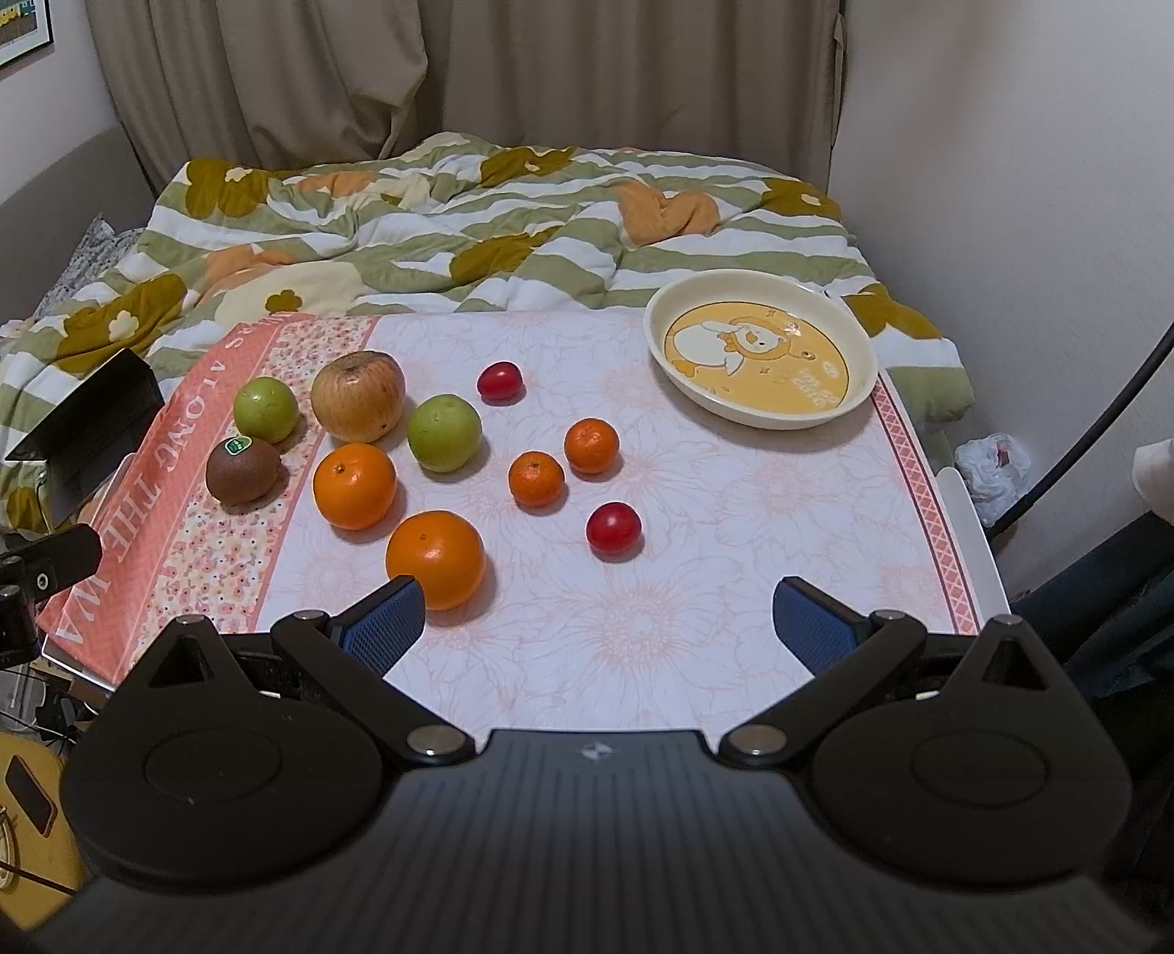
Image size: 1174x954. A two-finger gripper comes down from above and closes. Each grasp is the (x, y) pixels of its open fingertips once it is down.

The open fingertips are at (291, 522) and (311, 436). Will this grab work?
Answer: No

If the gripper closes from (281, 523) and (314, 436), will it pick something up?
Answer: No

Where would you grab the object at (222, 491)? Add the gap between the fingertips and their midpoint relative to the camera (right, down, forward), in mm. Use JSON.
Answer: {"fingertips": [[247, 523], [274, 438]], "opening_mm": 81, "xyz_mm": [-250, 21, 358]}

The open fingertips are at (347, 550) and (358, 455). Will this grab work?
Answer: Yes

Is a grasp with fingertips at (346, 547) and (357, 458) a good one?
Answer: Yes

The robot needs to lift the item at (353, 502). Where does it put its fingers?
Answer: [[311, 527], [412, 470]]

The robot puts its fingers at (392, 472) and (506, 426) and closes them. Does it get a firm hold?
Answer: No

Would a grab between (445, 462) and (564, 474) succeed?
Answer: No

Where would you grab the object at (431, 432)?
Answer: [[397, 436], [505, 447]]

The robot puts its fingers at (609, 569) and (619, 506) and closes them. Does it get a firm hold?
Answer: Yes

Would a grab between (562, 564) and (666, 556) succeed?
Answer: No

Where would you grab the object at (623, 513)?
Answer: [[569, 534], [654, 539]]

